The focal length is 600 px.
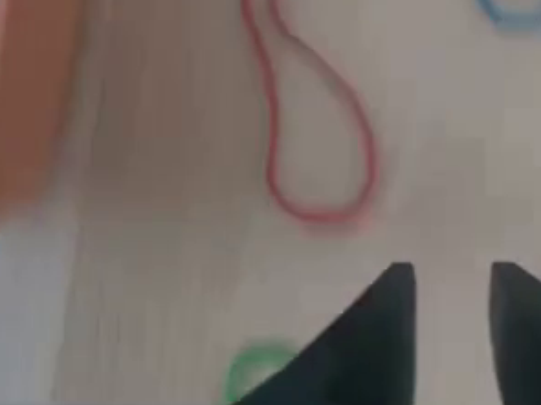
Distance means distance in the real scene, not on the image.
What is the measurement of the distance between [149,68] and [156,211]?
0.131 feet

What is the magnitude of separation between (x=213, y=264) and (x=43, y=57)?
0.227ft

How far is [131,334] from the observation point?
0.608 feet

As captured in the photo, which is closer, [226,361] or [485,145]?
[485,145]

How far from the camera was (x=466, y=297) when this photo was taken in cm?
17.0

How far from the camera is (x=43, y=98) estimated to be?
15.9cm

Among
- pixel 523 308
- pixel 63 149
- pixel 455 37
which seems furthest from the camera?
pixel 63 149

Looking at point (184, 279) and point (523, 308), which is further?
point (184, 279)

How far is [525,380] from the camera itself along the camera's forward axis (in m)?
0.079

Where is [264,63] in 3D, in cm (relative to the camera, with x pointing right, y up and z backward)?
(-0.1, 3.8, -16.8)

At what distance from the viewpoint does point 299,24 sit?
165 mm

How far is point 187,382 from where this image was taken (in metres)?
0.186

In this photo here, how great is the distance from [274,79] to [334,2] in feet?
0.088

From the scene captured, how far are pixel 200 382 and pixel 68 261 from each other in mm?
52

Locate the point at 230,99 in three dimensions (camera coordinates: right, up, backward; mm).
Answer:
(-10, 29, -170)

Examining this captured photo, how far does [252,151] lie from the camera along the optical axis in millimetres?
172

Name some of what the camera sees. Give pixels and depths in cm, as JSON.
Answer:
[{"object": "orange wall", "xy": [21, 94], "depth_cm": 14.2}]

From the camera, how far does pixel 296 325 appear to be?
0.178m
